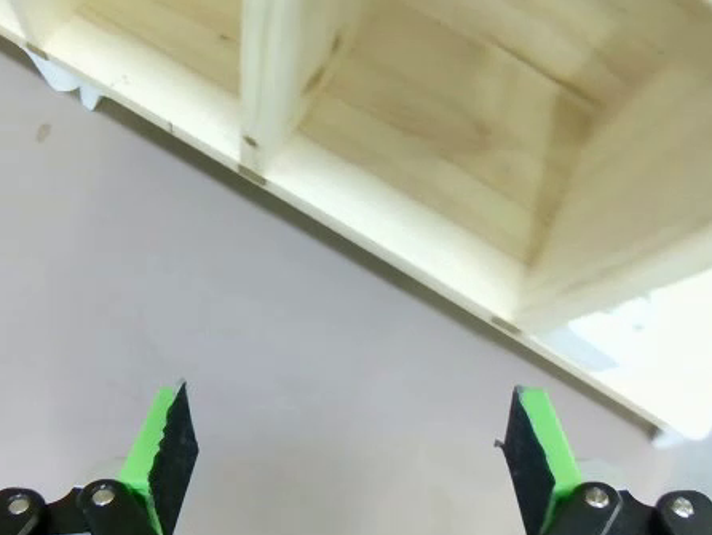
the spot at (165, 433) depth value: 11 cm.
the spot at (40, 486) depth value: 34 cm.
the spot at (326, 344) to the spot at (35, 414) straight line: 21 cm.
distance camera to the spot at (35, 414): 35 cm.
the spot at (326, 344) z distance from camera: 40 cm.
